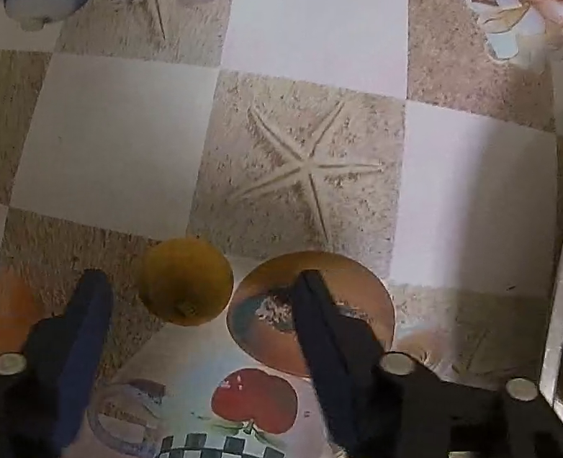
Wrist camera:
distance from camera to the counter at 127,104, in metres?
0.142 metres.

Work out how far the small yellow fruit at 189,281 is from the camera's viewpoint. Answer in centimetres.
11.6 centimetres.

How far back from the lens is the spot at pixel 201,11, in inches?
5.7 inches.

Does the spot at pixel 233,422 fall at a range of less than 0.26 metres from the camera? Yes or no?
Yes.

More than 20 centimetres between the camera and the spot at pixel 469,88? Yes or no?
No.

